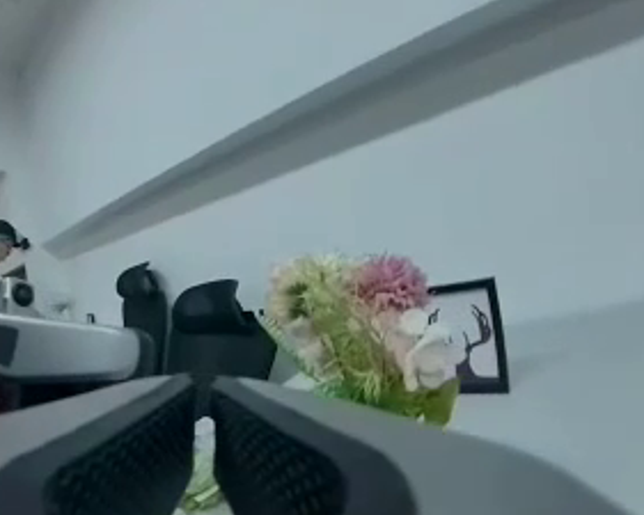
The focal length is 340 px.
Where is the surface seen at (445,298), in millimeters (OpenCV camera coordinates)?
(220, 74, 640)

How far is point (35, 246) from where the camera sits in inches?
78.38

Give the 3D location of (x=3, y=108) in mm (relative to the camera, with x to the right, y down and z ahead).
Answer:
(-2431, -1159, 1780)

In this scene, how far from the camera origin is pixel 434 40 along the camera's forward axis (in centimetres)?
79.0

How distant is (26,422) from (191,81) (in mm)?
1294

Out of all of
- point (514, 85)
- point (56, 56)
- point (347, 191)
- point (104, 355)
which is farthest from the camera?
point (56, 56)

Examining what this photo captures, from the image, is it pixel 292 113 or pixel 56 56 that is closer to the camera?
pixel 292 113

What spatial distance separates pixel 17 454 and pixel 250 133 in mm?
1143

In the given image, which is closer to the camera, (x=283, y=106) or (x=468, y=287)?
(x=468, y=287)

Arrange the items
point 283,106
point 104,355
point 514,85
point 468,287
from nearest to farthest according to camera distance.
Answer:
point 104,355, point 468,287, point 514,85, point 283,106

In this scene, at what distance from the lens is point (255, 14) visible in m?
0.933

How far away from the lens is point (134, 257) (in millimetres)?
1633

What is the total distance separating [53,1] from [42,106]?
77.6 centimetres

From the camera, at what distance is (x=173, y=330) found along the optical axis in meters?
1.221

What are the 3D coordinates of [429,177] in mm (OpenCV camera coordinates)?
(297, -209, 952)

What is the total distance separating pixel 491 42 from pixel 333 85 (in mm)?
438

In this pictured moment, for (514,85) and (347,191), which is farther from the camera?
(347,191)

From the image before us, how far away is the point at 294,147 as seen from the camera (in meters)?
1.128

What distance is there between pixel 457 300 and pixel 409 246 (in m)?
0.387

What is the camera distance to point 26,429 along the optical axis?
6.0cm

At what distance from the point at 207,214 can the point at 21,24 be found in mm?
2179

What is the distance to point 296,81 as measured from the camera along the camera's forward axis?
2.999 ft

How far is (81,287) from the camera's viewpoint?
78.27 inches
